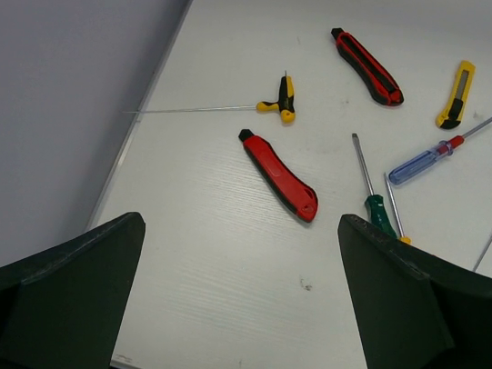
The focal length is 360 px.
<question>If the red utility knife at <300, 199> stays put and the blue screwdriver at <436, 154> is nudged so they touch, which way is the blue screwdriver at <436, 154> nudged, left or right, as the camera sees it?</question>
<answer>left</answer>
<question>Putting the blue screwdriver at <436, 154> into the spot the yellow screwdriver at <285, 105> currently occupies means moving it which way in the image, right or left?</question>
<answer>left</answer>
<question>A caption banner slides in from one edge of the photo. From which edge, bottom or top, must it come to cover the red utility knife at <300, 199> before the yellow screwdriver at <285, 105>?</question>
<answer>bottom</answer>
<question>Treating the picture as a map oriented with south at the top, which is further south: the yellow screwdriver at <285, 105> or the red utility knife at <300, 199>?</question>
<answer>the yellow screwdriver</answer>
